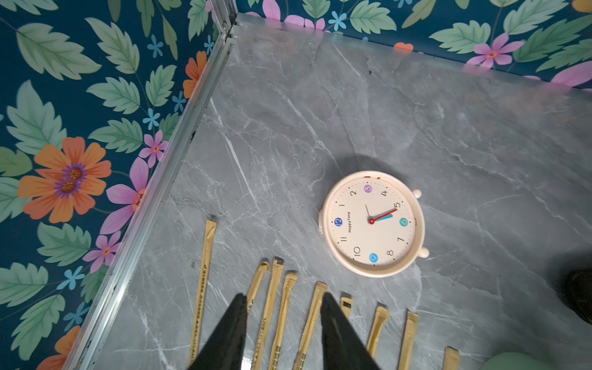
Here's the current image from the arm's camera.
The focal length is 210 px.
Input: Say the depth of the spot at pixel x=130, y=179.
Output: 13.6 inches
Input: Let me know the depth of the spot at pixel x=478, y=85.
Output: 13.2 inches
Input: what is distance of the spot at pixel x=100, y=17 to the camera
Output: 9.8 inches
